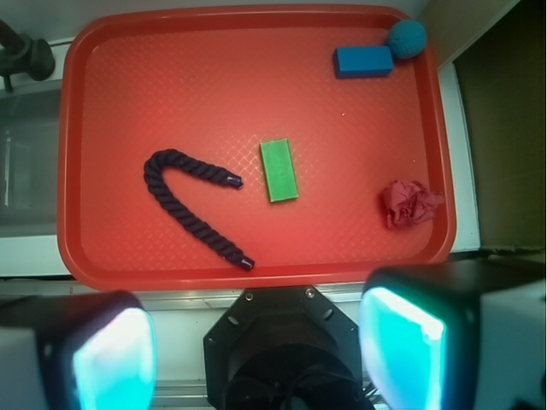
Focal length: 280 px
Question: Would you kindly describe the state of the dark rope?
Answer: The rope is bent into a curved, hook-like shape.

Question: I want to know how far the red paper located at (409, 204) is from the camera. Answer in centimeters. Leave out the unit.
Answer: 29.2

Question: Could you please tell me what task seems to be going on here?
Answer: Picking up or sorting small objects

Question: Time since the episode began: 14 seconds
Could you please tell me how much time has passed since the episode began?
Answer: 14 seconds have passed since the episode began.

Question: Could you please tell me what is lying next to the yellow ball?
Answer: The ball is blue, not yellow; a block is next to it.

